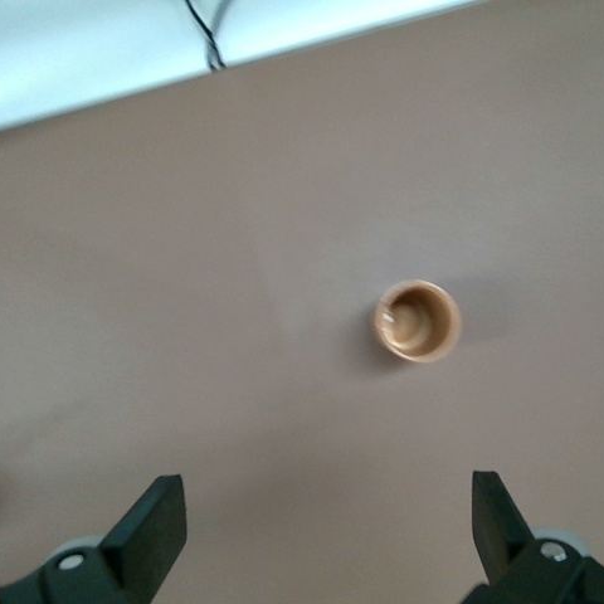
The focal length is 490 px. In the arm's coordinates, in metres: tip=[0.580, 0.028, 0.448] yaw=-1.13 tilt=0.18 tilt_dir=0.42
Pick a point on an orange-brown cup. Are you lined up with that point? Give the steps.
Orange-brown cup: at (415, 320)
Spot straight below the gripper: (349, 374)
Gap right in the image ≈ 0.081 m
Gap up in the image ≈ 0.066 m
Image right, in the arm's axes = (cos(yaw), sin(yaw)) = (cos(-1.13), sin(-1.13)) = (0.427, -0.904)
Image up, in the arm's axes = (-sin(yaw), cos(yaw)) = (0.904, 0.427)
Move = gap right × image right + gap up × image up = 0.081 × (0.427, -0.904) + 0.066 × (0.904, 0.427) = (0.094, -0.045) m
New position = tip + move = (0.580, 0.028) + (0.094, -0.045) = (0.674, -0.017) m
Distance to move = √(0.094² + (-0.045)²) = 0.104 m
Lined up (within 0.02 m)? 0.104 ≥ 0.02, so no
